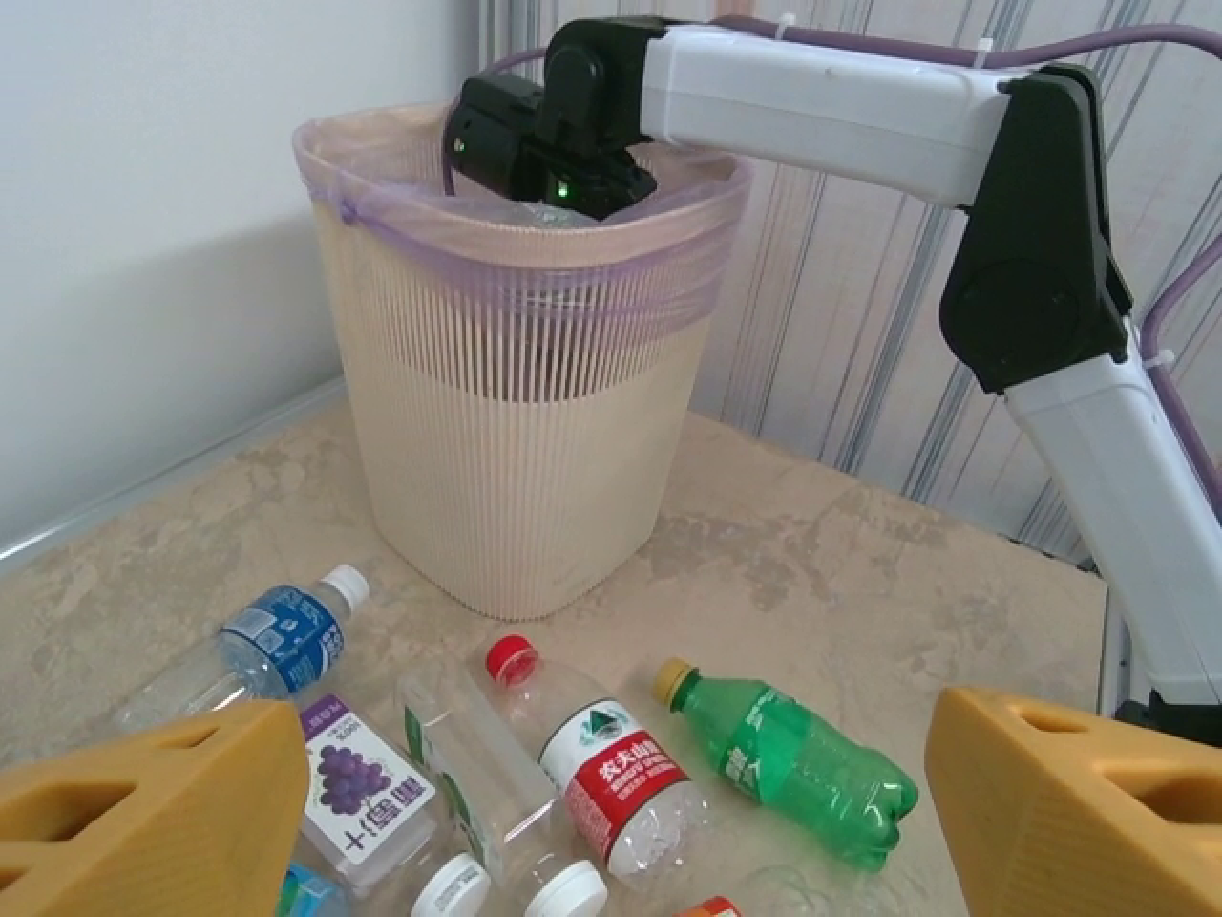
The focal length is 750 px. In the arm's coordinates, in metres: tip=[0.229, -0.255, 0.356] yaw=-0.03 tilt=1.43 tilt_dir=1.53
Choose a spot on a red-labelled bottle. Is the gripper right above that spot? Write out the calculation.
Red-labelled bottle: at (602, 753)
Going straight down, the gripper lands: below the picture
Gap right in the picture ≈ 0.021 m
Gap up in the picture ≈ 0.179 m
Picture right, in the arm's axes = (cos(yaw), sin(yaw)) = (cos(-0.03), sin(-0.03)) = (1.000, -0.030)
Picture up, in the arm's axes = (-sin(yaw), cos(yaw)) = (0.030, 1.000)
Move = gap right × picture right + gap up × picture up = 0.021 × (1.000, -0.030) + 0.179 × (0.030, 1.000) = (0.026, 0.178) m
New position = tip + move = (0.229, -0.255) + (0.026, 0.178) = (0.255, -0.077) m
Length of the move = √(0.026² + 0.178²) = 0.180 m
Lined up (within 0.02 m)? 0.180 ≥ 0.02, so no
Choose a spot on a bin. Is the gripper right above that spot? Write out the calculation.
Bin: at (508, 459)
Going straight down, the gripper lands: below the picture
Gap right in the picture ≈ -0.045 m
Gap up in the picture ≈ 0.307 m
Picture right, in the arm's axes = (cos(yaw), sin(yaw)) = (cos(-0.03), sin(-0.03)) = (1.000, -0.030)
Picture up, in the arm's axes = (-sin(yaw), cos(yaw)) = (0.030, 1.000)
Move = gap right × picture right + gap up × picture up = -0.045 × (1.000, -0.030) + 0.307 × (0.030, 1.000) = (-0.036, 0.308) m
New position = tip + move = (0.229, -0.255) + (-0.036, 0.308) = (0.193, 0.053) m
Length of the move = √((-0.036)² + 0.308²) = 0.310 m
Lined up (within 0.02 m)? 0.310 ≥ 0.02, so no
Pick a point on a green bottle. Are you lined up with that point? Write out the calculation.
Green bottle: at (802, 753)
Going straight down, the gripper lands: below the picture
Gap right in the picture ≈ 0.137 m
Gap up in the picture ≈ 0.196 m
Picture right, in the arm's axes = (cos(yaw), sin(yaw)) = (cos(-0.03), sin(-0.03)) = (1.000, -0.030)
Picture up, in the arm's axes = (-sin(yaw), cos(yaw)) = (0.030, 1.000)
Move = gap right × picture right + gap up × picture up = 0.137 × (1.000, -0.030) + 0.196 × (0.030, 1.000) = (0.143, 0.192) m
New position = tip + move = (0.229, -0.255) + (0.143, 0.192) = (0.372, -0.063) m
Length of the move = √(0.143² + 0.192²) = 0.239 m
Lined up (within 0.02 m)? 0.239 ≥ 0.02, so no
